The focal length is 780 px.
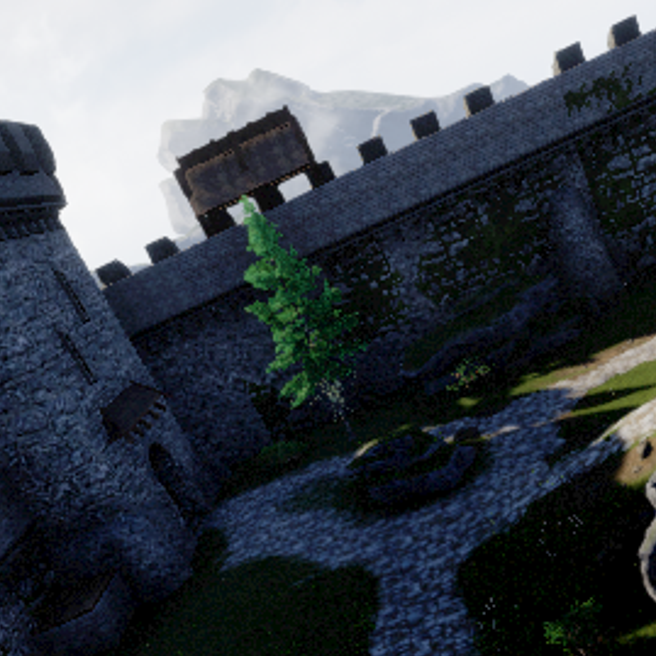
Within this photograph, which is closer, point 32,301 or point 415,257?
point 32,301

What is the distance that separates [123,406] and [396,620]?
1731cm

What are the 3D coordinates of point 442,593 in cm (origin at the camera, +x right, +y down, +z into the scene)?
(293, 673, 1876)

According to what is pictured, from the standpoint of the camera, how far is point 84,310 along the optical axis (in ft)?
111

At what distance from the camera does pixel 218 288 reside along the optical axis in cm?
4094

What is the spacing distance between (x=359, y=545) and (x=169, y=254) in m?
25.5

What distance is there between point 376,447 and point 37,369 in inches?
461

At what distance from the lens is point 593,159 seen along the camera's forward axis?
39581 millimetres

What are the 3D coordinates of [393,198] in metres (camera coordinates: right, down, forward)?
(3.43, -5.86, 39.84)

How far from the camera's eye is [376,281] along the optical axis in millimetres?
41034

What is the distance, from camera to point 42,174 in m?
35.9

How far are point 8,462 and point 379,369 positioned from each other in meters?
19.4

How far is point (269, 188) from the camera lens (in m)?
44.3

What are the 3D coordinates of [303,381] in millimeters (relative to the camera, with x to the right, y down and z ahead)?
(-877, 2418, 33427)

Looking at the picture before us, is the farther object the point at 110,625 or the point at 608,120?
the point at 608,120

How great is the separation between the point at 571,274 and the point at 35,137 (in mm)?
24655

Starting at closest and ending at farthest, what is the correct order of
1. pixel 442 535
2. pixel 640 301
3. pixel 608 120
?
pixel 442 535, pixel 640 301, pixel 608 120

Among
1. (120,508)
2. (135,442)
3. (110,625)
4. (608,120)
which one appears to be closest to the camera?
(110,625)

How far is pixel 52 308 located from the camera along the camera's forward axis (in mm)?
31393

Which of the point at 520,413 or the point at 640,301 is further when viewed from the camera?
the point at 640,301

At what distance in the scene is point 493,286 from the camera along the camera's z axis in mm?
37536

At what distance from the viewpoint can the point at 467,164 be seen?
129 ft

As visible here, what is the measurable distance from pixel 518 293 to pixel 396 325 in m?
7.31
